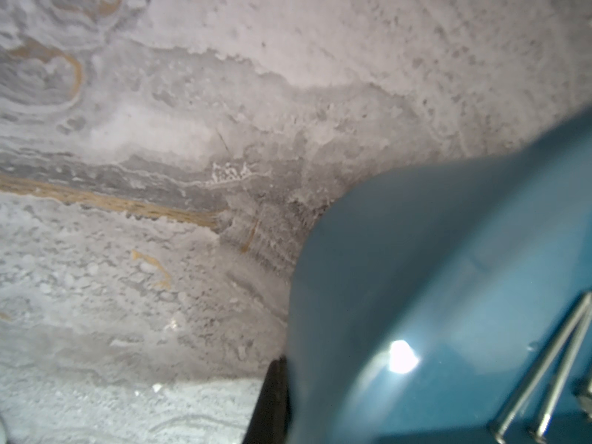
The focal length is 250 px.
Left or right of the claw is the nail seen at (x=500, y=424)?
right

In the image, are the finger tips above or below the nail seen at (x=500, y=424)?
above

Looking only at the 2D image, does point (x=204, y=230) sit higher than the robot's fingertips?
yes

